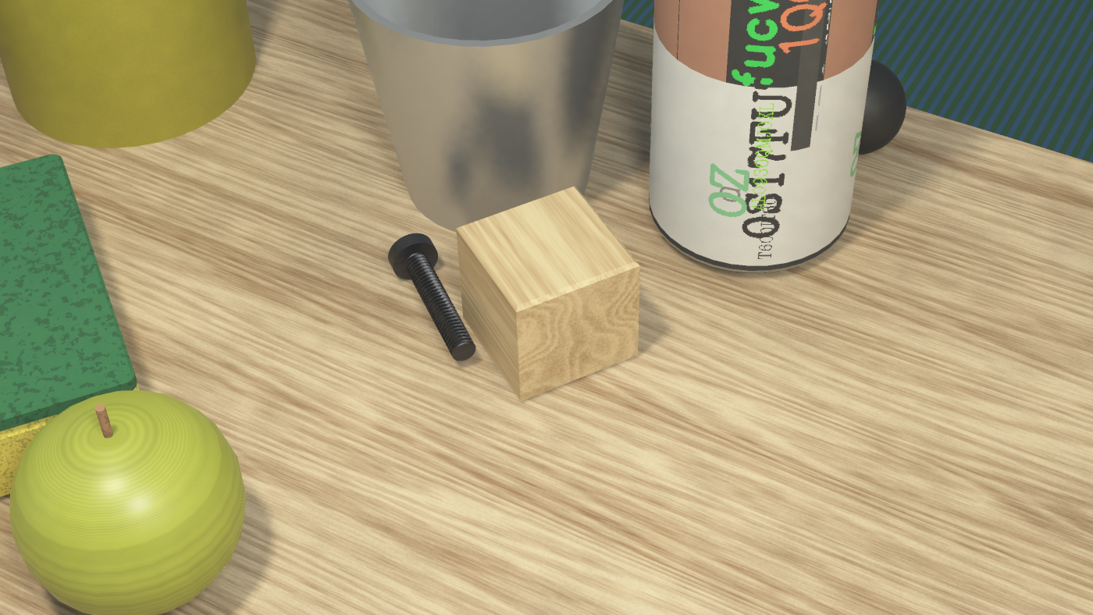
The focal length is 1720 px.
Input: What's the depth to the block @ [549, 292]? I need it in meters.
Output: The scene depth at the block @ [549, 292] is 0.489 m.
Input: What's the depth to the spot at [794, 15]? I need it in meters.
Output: The scene depth at the spot at [794, 15] is 0.475 m.
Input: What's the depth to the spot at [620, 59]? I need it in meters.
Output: The scene depth at the spot at [620, 59] is 0.632 m.
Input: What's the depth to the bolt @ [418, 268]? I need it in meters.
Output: The scene depth at the bolt @ [418, 268] is 0.539 m.
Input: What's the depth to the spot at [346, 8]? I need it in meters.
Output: The scene depth at the spot at [346, 8] is 0.658 m.
